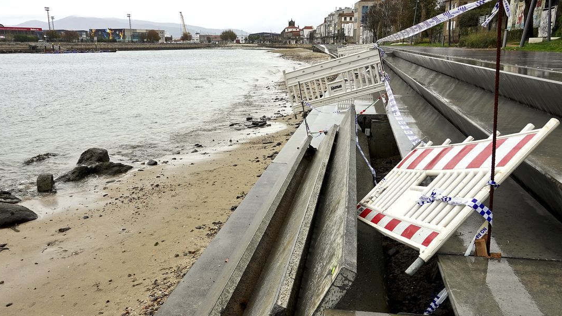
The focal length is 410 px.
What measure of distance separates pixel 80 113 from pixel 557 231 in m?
24.2

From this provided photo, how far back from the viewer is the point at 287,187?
4.92 m

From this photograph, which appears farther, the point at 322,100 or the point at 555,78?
the point at 322,100

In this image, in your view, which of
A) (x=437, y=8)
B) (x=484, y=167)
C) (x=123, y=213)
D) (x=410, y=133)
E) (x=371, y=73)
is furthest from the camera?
(x=437, y=8)

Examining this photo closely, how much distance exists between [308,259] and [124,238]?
398 centimetres

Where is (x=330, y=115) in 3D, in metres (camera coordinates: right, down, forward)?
(1.10, -0.95, 9.31)

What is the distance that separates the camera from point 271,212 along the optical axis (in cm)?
404

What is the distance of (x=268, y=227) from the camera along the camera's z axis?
3809 millimetres

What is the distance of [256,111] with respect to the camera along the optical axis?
19.7m

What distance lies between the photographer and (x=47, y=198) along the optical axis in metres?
8.90

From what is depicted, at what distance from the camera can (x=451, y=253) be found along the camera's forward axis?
269 cm

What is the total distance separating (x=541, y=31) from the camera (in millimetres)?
26913

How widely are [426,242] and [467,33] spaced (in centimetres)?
4643

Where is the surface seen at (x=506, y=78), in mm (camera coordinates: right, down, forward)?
(3491, -1232, 6524)

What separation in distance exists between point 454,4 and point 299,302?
2984 inches

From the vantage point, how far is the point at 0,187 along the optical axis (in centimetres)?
1007

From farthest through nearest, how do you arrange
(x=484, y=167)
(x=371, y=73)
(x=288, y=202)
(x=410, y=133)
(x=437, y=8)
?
(x=437, y=8) > (x=371, y=73) > (x=410, y=133) > (x=288, y=202) > (x=484, y=167)

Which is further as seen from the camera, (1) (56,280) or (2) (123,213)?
(2) (123,213)

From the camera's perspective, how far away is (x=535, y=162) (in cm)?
327

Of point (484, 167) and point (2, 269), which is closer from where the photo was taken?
point (484, 167)

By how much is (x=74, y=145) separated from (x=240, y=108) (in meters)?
8.72

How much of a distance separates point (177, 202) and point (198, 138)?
7371 mm

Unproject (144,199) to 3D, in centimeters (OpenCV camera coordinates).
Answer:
(-265, 81, 792)
